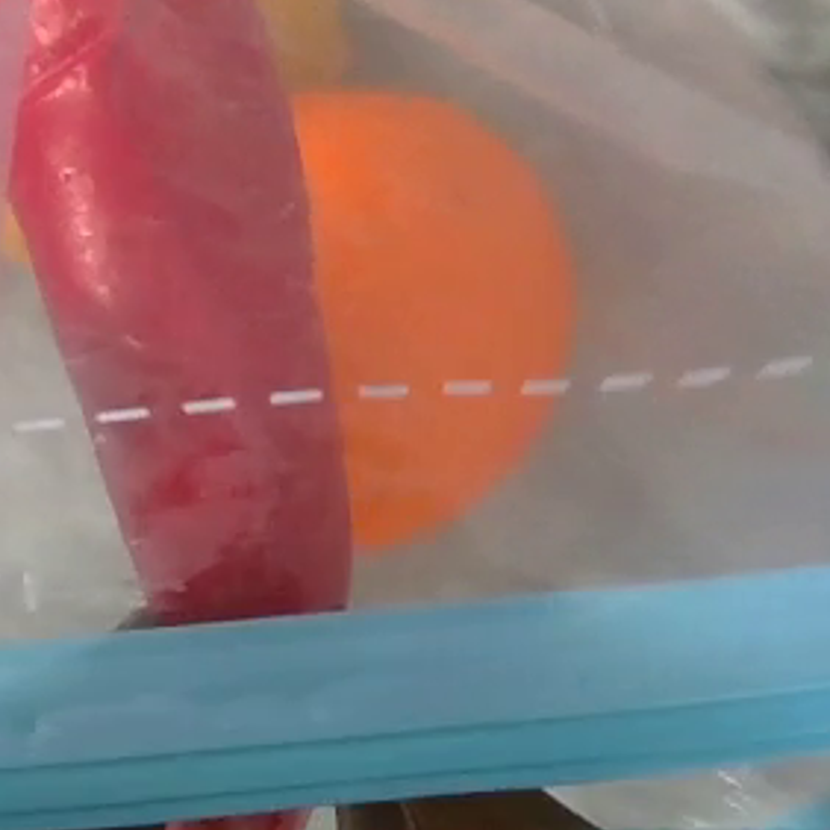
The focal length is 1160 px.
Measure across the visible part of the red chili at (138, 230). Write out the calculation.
Physical size ~ 2.7 cm
Edge pixels: (37, 269), (298, 170)
Size in pixels = sqrt((298 - 37)**2 + (269 - 170)**2) = 279 px
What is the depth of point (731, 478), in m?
0.24
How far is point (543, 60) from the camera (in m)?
0.22
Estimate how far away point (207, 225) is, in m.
0.10
